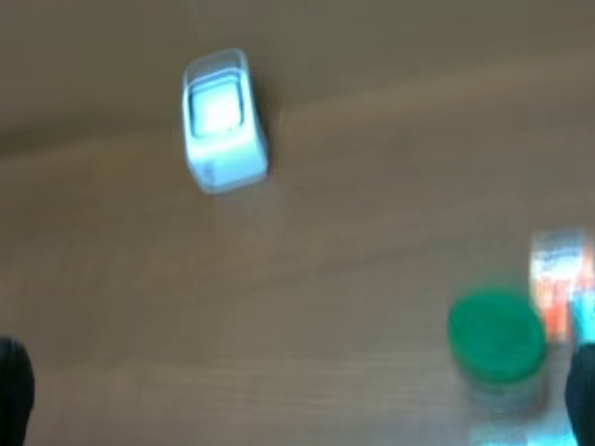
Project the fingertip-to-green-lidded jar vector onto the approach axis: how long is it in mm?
The green-lidded jar is 227 mm ahead.
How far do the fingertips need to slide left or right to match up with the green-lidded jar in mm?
Maybe 131 mm to the right.
